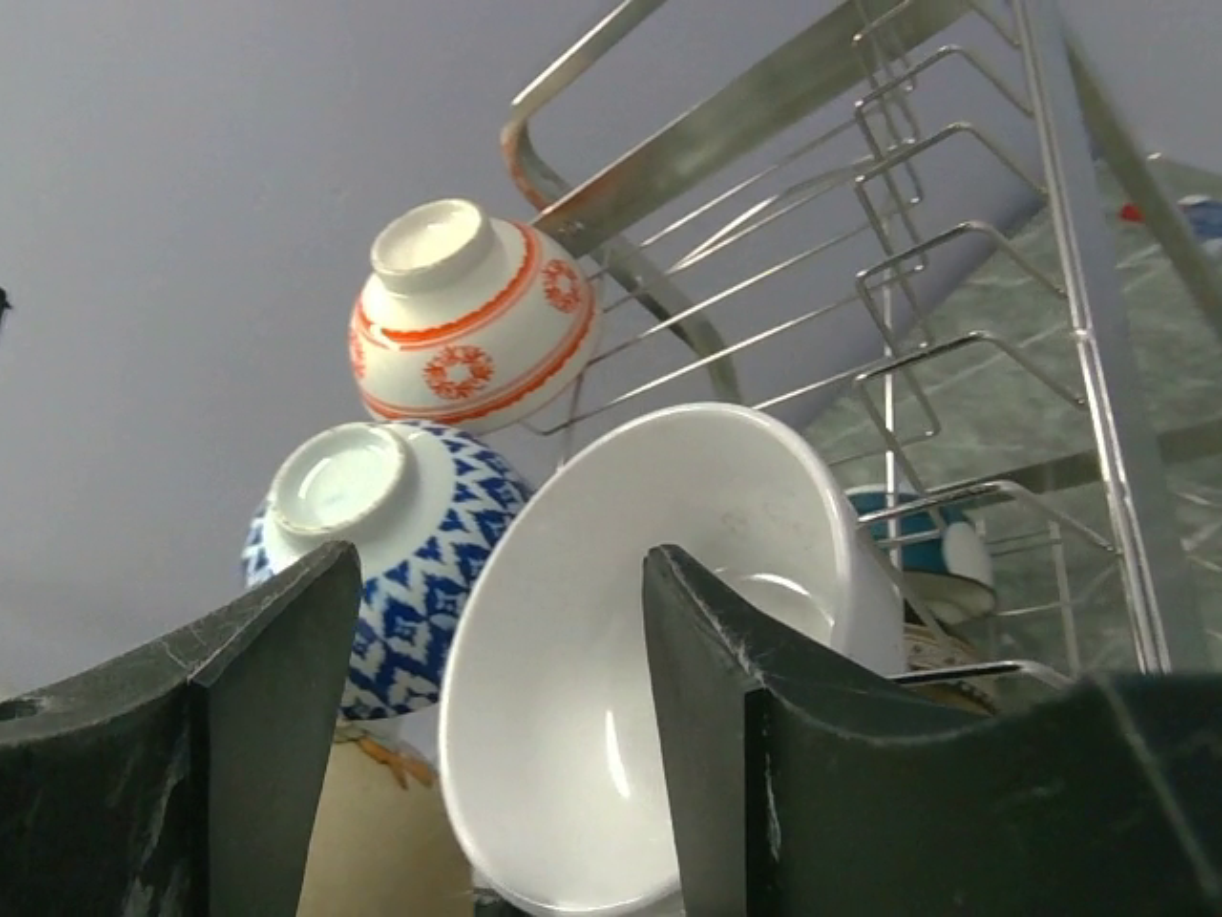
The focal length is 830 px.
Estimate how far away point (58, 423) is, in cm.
63.3
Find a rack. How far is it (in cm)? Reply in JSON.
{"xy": [753, 132], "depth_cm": 30.3}
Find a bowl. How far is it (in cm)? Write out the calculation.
Location: (476, 323)
Edge pixels: (360, 291), (589, 359)
Span in pixels = √((589 - 360)² + (359 - 291)²) = 239 px
Real span ≈ 9.3 cm
Distance = focal length · real span / span in pixels = 830 · 9.3 / 239 = 32.3 cm
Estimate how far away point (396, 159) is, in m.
0.566
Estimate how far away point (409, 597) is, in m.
0.244
